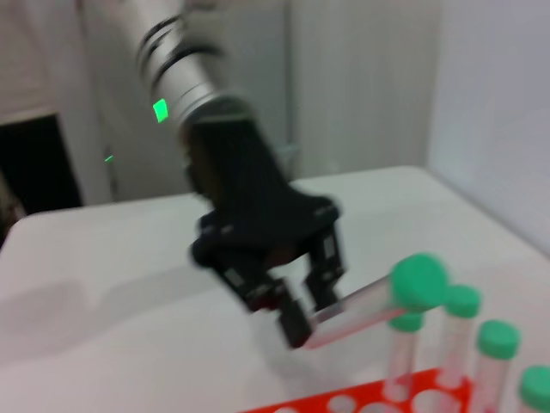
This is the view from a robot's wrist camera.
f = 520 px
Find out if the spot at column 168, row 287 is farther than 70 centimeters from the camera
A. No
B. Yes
A

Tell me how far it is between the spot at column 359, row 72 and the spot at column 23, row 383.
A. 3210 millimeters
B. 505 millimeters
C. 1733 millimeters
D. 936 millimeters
D

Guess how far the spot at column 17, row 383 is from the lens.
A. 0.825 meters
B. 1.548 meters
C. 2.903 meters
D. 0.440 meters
D

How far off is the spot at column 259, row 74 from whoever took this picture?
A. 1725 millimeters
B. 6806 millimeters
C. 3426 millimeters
A

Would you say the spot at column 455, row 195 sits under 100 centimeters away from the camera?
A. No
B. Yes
B

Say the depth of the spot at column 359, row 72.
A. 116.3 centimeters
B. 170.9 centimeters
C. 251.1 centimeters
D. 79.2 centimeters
A

